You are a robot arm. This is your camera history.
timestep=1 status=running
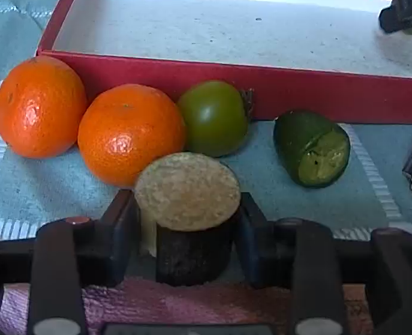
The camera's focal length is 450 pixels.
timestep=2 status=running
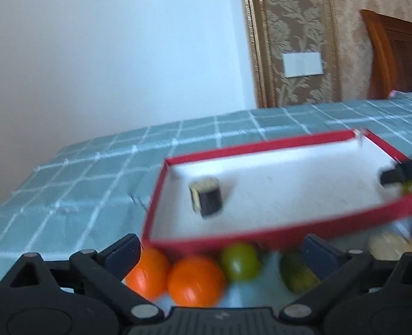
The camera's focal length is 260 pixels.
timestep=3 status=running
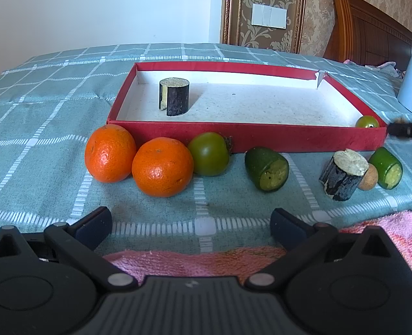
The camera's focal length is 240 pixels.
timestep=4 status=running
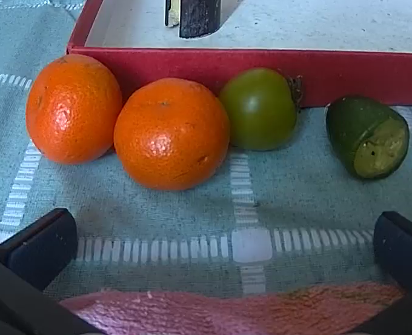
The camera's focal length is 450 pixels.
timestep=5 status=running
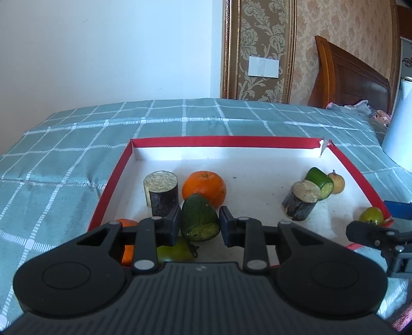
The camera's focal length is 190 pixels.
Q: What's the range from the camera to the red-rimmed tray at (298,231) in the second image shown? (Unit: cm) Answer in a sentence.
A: Seen from the camera, the red-rimmed tray at (298,231) in the second image shown lies at a depth of 21.0 centimeters.
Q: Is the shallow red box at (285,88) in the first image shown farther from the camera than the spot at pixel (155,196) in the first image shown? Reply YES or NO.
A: YES
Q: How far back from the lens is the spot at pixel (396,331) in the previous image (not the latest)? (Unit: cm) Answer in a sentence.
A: The depth of the spot at pixel (396,331) in the previous image (not the latest) is 6.6 centimeters.
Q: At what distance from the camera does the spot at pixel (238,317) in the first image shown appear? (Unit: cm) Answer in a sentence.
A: By my estimate, the spot at pixel (238,317) in the first image shown is 12.8 centimeters from the camera.
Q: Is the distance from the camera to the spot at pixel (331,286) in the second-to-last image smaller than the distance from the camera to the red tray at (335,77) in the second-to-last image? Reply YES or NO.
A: YES
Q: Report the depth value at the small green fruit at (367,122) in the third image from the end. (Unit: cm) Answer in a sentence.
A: Along the camera's viewing axis, the small green fruit at (367,122) in the third image from the end is 23.9 centimeters out.
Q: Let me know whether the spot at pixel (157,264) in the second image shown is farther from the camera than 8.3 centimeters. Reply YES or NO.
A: YES
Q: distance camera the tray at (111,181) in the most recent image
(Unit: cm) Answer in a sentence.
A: The tray at (111,181) in the most recent image has a depth from the camera of 18.7 centimeters.
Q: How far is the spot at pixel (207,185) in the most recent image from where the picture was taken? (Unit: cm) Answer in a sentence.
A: From the lens, the spot at pixel (207,185) in the most recent image is about 17.7 centimeters away.
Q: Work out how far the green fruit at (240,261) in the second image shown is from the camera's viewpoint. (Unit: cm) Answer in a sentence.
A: The depth at the green fruit at (240,261) in the second image shown is 18.7 centimeters.
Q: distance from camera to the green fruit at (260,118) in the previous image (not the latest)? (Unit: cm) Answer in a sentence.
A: The distance between the lens and the green fruit at (260,118) in the previous image (not the latest) is 17.6 centimeters.
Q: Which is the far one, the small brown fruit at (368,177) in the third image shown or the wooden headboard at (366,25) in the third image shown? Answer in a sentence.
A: Seen from the camera, of the small brown fruit at (368,177) in the third image shown and the wooden headboard at (366,25) in the third image shown the further one is the wooden headboard.
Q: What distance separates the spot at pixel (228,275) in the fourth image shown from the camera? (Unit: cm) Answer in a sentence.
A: The camera is separated from the spot at pixel (228,275) in the fourth image shown by 14.7 centimeters.
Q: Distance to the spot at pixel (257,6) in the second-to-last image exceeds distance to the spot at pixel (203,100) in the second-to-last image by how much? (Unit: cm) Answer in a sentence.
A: Relative to the spot at pixel (203,100) in the second-to-last image, the spot at pixel (257,6) in the second-to-last image is further back by 13.2 centimeters.
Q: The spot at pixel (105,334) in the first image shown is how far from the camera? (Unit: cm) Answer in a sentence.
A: The distance between the lens and the spot at pixel (105,334) in the first image shown is 6.4 centimeters.
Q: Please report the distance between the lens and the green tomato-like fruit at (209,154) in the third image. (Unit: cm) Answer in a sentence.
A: Looking through the camera, the green tomato-like fruit at (209,154) in the third image is about 17.8 centimeters away.
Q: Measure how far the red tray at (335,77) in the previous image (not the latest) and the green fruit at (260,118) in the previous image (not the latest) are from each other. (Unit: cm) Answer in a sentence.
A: The Euclidean distance from the red tray at (335,77) in the previous image (not the latest) to the green fruit at (260,118) in the previous image (not the latest) measures 5.2 centimeters.
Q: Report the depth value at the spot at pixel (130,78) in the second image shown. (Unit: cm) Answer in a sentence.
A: The spot at pixel (130,78) in the second image shown sits 82.9 centimeters from the camera.
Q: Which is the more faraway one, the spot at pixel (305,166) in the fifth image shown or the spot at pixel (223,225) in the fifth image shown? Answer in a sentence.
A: Of the spot at pixel (305,166) in the fifth image shown and the spot at pixel (223,225) in the fifth image shown, the one with the larger depth is the spot at pixel (305,166) in the fifth image shown.
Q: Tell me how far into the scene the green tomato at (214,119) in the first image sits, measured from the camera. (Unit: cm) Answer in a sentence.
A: Seen from the camera, the green tomato at (214,119) in the first image lies at a depth of 19.1 centimeters.
